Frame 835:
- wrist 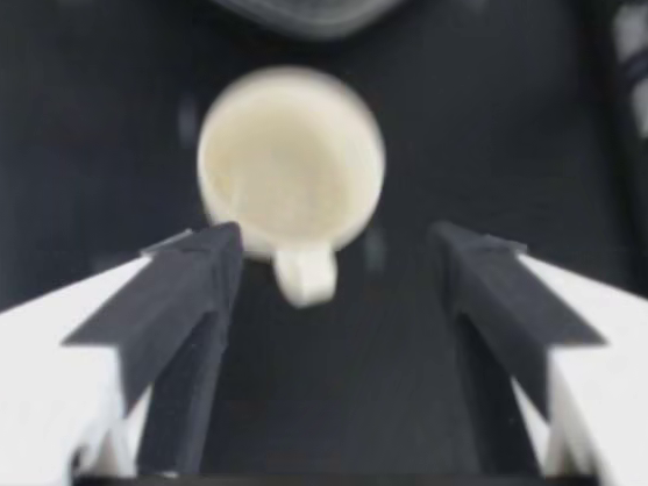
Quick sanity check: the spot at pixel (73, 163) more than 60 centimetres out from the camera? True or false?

False.

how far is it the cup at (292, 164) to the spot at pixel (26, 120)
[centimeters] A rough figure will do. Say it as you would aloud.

Fourteen centimetres.

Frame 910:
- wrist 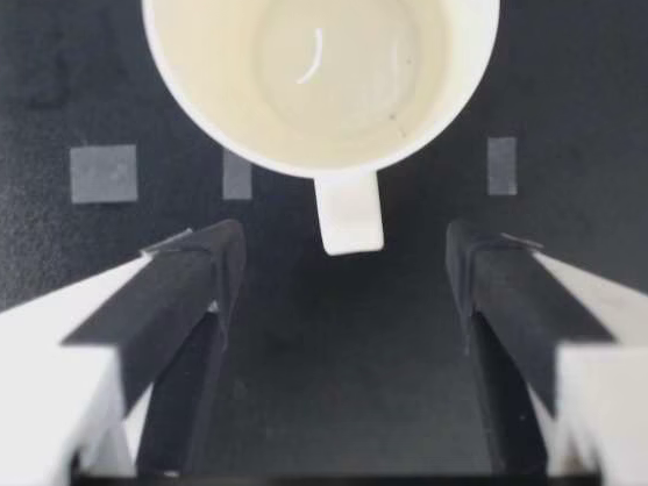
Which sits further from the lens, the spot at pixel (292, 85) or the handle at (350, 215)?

The spot at pixel (292, 85).

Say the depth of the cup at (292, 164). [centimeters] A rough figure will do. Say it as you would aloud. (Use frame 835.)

Forty centimetres.

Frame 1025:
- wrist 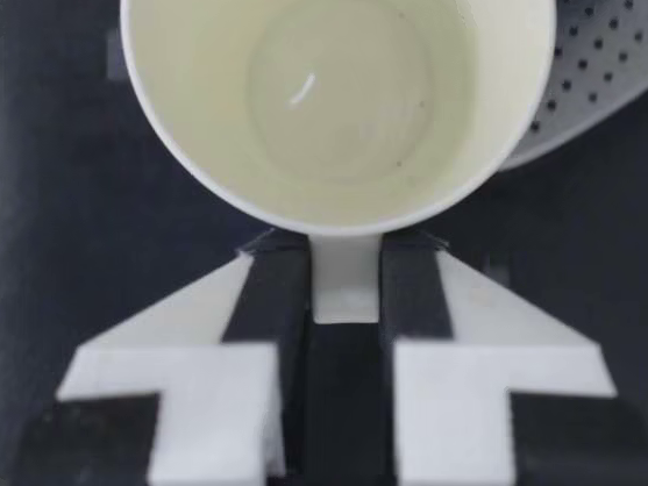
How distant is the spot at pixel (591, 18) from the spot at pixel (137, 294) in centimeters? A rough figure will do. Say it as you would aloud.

Nineteen centimetres.

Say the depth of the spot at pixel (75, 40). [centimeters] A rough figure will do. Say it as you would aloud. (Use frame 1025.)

Twenty-eight centimetres.

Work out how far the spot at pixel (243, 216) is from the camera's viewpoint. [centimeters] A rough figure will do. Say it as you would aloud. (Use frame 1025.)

Twenty-eight centimetres.

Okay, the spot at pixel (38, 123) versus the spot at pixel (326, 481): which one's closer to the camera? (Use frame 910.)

The spot at pixel (326, 481).

